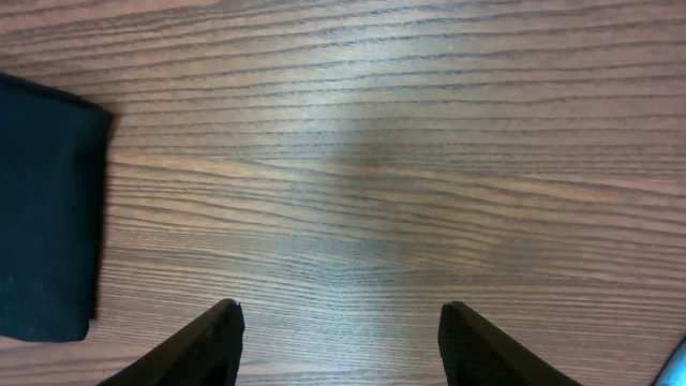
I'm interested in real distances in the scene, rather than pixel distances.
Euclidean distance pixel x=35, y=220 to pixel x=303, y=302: 206 millimetres
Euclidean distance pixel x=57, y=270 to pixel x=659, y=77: 428 millimetres
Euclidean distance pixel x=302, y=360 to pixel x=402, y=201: 152 millimetres
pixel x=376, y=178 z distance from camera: 236 millimetres
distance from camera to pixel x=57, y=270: 259 millimetres
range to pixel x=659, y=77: 208 millimetres
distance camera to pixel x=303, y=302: 264 millimetres
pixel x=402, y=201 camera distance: 239 millimetres
